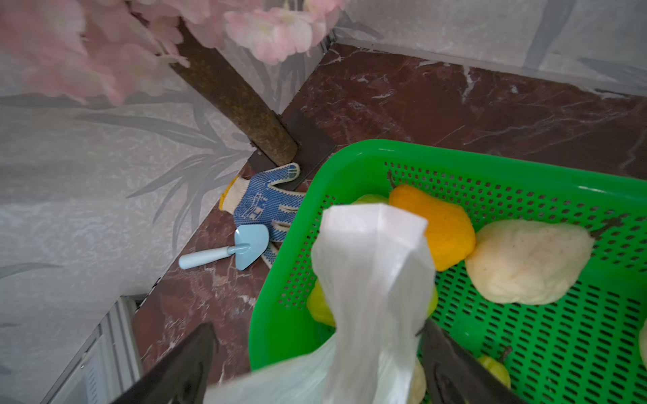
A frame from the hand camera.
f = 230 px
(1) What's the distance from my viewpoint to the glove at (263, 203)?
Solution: 41.5 cm
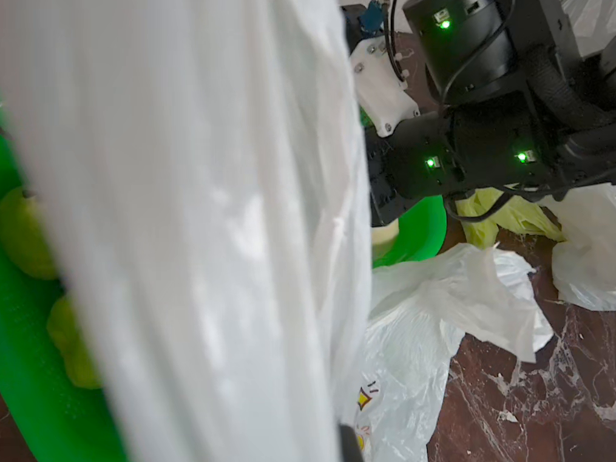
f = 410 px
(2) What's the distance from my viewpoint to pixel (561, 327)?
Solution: 56.9 cm
